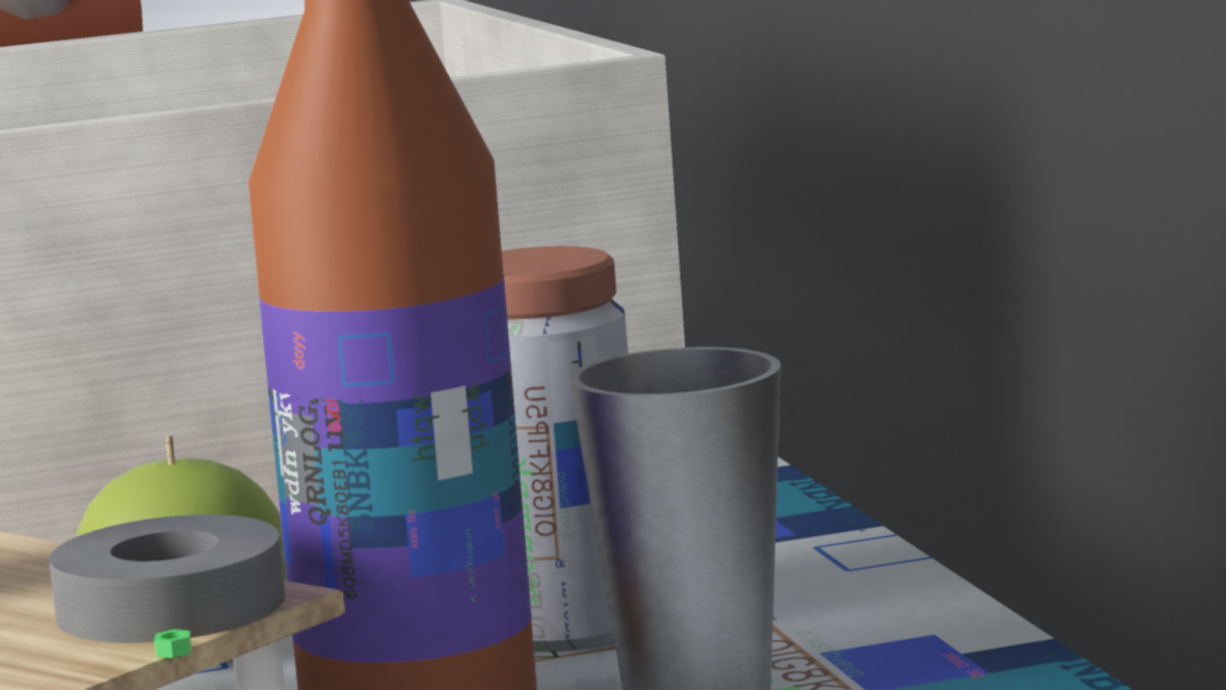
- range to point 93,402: 128 cm
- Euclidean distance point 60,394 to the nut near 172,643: 38 cm
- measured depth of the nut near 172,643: 91 cm
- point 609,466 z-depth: 102 cm
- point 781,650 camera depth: 111 cm
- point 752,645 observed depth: 103 cm
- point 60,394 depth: 128 cm
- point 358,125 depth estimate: 97 cm
